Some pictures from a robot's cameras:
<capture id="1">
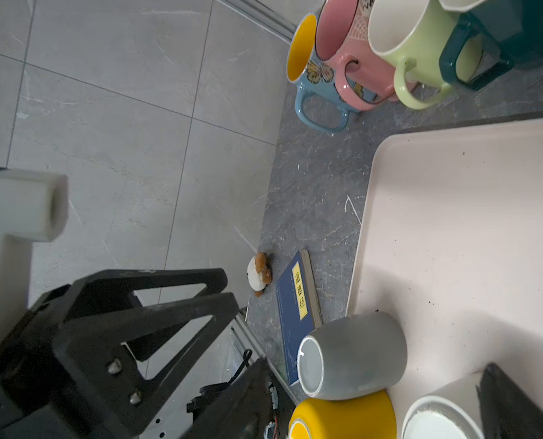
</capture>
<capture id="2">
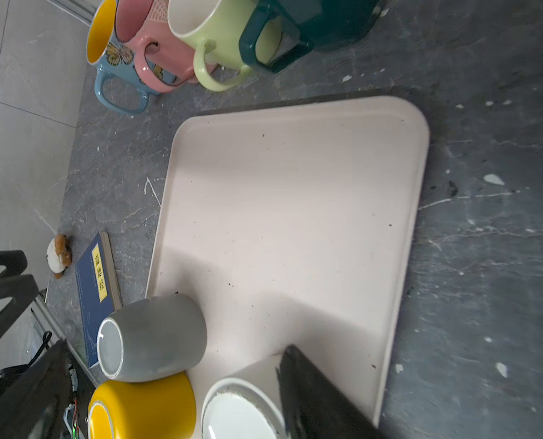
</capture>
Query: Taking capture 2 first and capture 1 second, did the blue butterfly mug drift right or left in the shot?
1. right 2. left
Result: 1
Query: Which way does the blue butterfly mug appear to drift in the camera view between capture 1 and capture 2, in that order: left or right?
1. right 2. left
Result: 2
